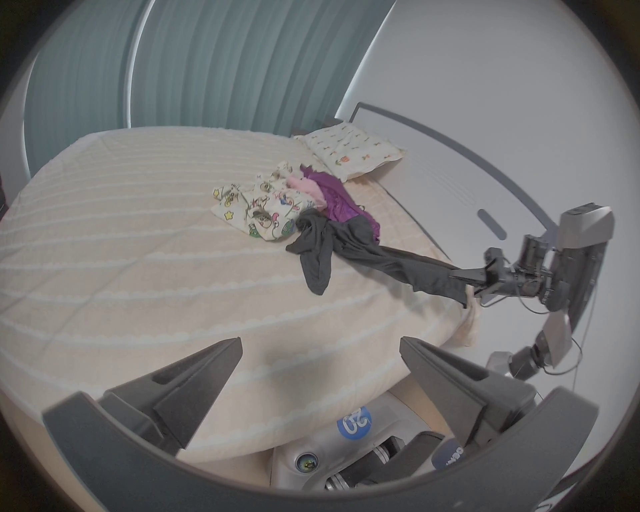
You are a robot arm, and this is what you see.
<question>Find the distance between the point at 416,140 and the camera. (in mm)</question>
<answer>Around 740mm.</answer>
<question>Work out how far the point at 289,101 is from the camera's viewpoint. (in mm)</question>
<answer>1166mm, roughly.</answer>
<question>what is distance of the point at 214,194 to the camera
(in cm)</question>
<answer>The camera is 40.2cm from the point at 214,194.</answer>
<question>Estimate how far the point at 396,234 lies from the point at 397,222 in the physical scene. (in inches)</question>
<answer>The distance is about 4.4in.</answer>
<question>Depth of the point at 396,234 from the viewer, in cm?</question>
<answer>64.4cm, roughly.</answer>
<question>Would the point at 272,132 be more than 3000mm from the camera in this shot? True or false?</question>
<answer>false</answer>
